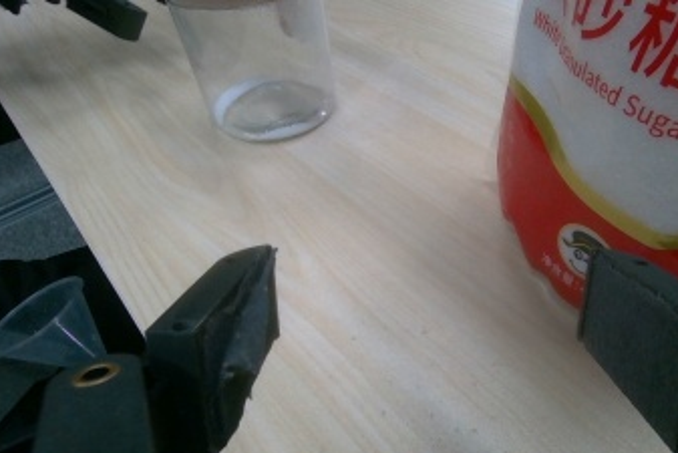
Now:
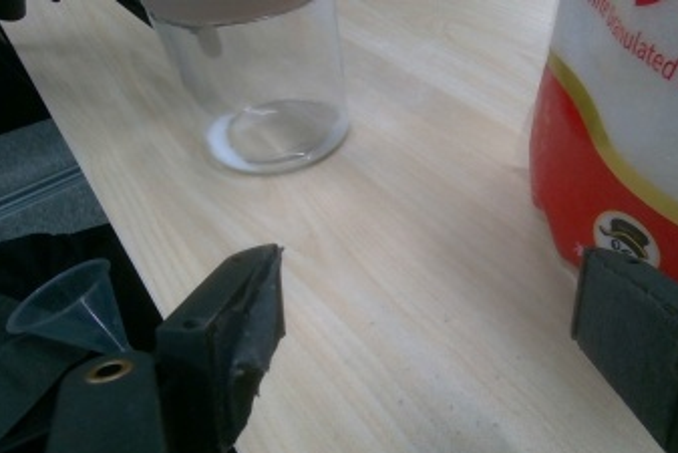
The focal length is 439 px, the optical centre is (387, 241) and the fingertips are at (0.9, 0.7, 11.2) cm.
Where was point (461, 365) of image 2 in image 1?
[440, 375]
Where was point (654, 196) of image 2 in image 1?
[608, 210]
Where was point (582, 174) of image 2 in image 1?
[544, 189]
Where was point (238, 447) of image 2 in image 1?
out of view
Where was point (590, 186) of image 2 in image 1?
[552, 200]
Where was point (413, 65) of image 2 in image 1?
[385, 83]
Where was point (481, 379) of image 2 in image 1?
[459, 387]
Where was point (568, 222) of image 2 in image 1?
[535, 234]
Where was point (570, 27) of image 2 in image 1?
[528, 53]
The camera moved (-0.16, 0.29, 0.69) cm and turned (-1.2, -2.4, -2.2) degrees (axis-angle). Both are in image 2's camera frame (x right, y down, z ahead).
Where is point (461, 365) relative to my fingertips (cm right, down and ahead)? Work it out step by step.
Match in image 1: (440, 375)
Lens distortion: small
Without the rotation = (440, 375) rotated by (1.2, 2.4, 2.2) degrees = (453, 368)
Disparity in x = 453 - 461 = -8 px, too small to triangulate
Estimated depth ≈ 15.1 cm
Right of the camera = (x - centre x) * depth / focal length = (461 - 387) * 15.1 / 439 = 2.5 cm
Down from the camera = (y - centre y) * depth / focal length = (365 - 241) * 15.1 / 439 = 4.3 cm
From the fingertips = (right, down, depth) - fingertips = (2.5, 4.3, 15.1) - (0.9, 0.7, 11.2) = (1.6, 3.6, 3.9) cm
Between the fingers? no
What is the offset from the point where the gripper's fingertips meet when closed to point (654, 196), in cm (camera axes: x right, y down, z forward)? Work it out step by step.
Match in image 1: (608, 210)
Lens distortion: small
Without the rotation = (608, 210) rotated by (1.2, 2.4, 2.2) degrees = (633, 209)
Disparity in x = 633 - 654 = -21 px
Pixels from centre = 633 - 387 = 246 px
Depth = (focal length * move right - pixels from centre * move ahead) / disparity = (439 * (-0.16) - 246 * 0.69) / (-21) = (-70.24 - 169.74) / (-21) = -239.98 / (-21) = 11.4 cm
Right of the camera = (x - centre x) * depth / focal length = (654 - 387) * 11.4 / 439 = 6.9 cm
Down from the camera = (y - centre y) * depth / focal length = (196 - 241) * 11.4 / 439 = -1.2 cm
From the fingertips = (right, down, depth) - fingertips = (6.9, -1.2, 11.4) - (0.9, 0.7, 11.2) = (6.0, -1.9, 0.2) cm
Between the fingers? no
